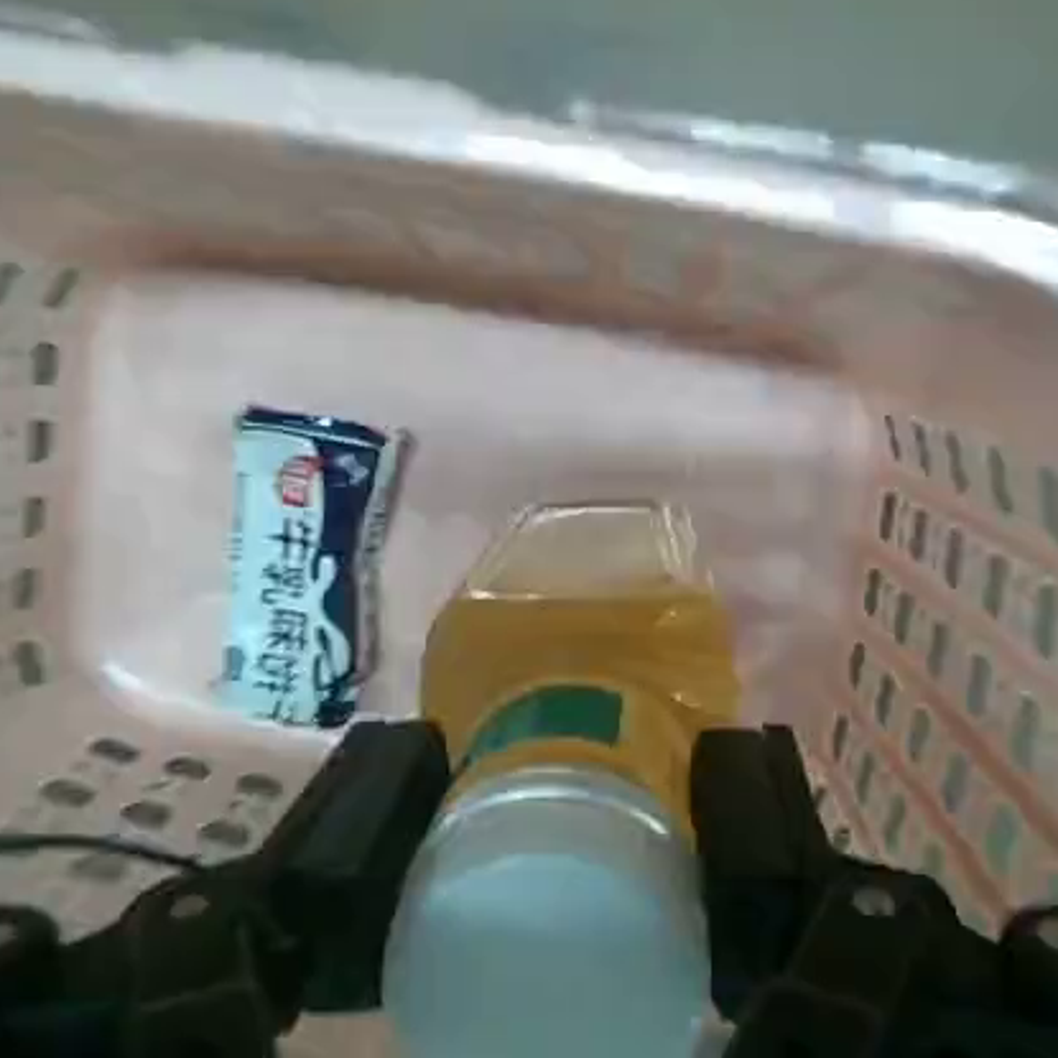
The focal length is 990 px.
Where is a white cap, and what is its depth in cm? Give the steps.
Position in the image: (546, 936)
Endpoints: (398, 912), (702, 912)
Span in pixels = 702 - 398 = 304 px
Actual span: about 3.3 cm
Depth = focal length * actual span / span in pixels = 990 * 3.3 / 304 = 10.7 cm
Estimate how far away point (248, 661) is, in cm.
28.5
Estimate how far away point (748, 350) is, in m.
0.287
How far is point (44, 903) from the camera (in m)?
0.232
